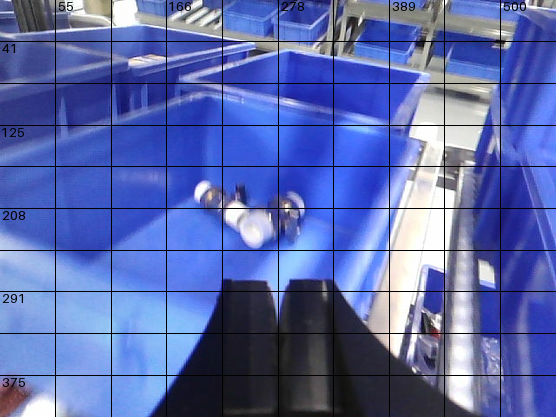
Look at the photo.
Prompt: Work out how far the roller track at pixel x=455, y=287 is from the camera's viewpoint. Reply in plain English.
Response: Somewhere near 59.4 centimetres.

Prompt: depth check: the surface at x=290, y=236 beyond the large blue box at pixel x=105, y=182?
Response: Yes

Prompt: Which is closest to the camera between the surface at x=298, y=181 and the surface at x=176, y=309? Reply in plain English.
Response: The surface at x=176, y=309 is nearer.

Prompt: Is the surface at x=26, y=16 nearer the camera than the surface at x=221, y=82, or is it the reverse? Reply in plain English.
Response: The surface at x=221, y=82 sits closer.

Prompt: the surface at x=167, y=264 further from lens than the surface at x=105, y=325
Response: Yes

